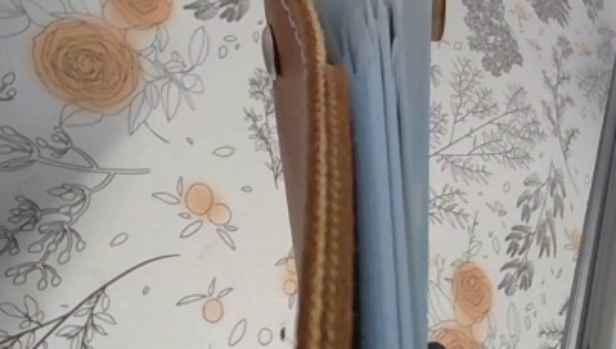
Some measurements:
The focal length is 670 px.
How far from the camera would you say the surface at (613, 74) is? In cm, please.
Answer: 49.2 centimetres
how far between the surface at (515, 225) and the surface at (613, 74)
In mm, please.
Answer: 209 millimetres
